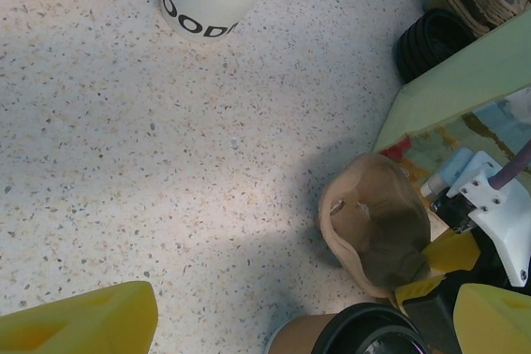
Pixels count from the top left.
finger-to-black lid @ [369, 350] gap: 124 mm
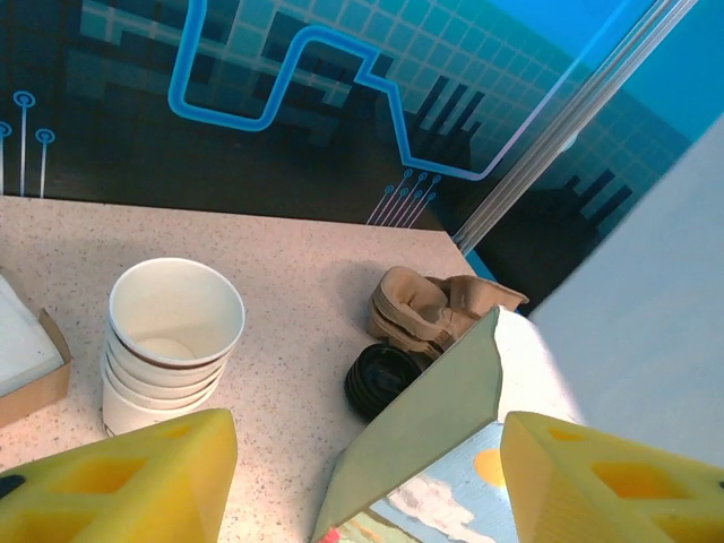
finger-to-low brown box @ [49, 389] gap: 377 mm
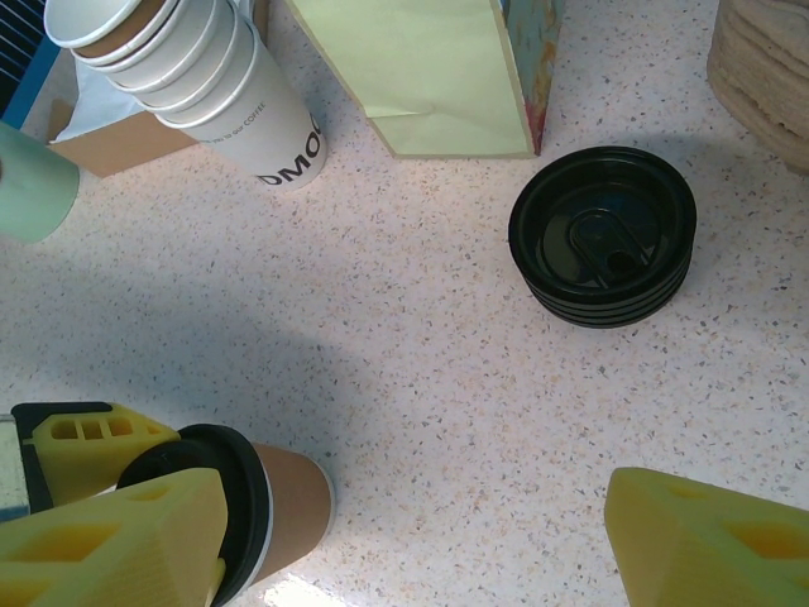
finger-to-top black lid @ [602, 226] gap: 213 mm
